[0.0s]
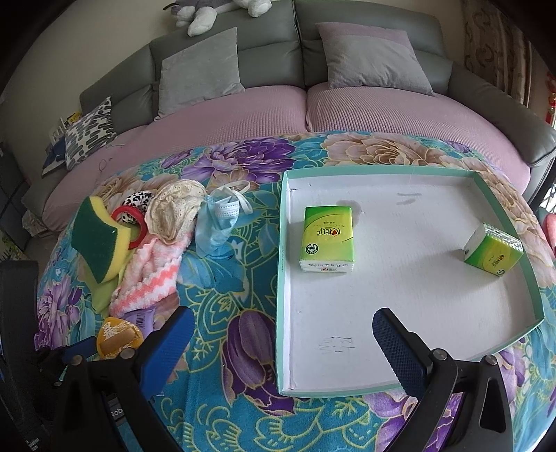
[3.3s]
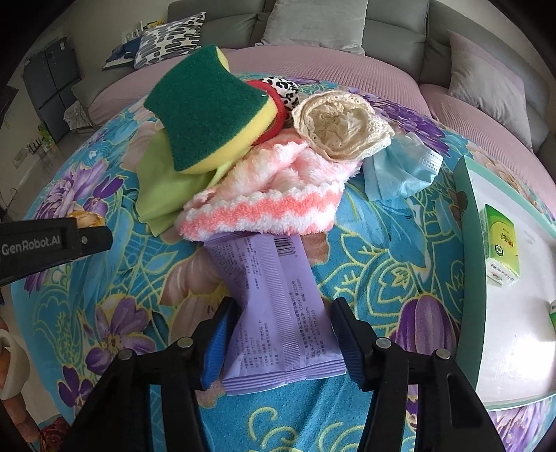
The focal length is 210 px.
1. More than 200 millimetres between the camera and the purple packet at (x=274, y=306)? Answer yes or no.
no
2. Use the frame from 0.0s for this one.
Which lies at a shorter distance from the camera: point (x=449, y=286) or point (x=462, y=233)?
point (x=449, y=286)
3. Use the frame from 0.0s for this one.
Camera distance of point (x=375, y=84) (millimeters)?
515
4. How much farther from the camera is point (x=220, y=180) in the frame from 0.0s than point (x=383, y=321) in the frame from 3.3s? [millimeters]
190
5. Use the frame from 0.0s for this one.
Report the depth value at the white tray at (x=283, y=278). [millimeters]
177
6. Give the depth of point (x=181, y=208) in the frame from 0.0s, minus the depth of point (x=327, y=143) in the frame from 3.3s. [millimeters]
55
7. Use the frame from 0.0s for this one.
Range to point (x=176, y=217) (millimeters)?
197
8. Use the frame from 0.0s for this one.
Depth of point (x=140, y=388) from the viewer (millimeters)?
47
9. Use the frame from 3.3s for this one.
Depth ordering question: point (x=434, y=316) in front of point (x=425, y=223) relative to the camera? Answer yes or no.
yes
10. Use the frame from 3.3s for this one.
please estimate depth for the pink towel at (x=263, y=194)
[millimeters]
122
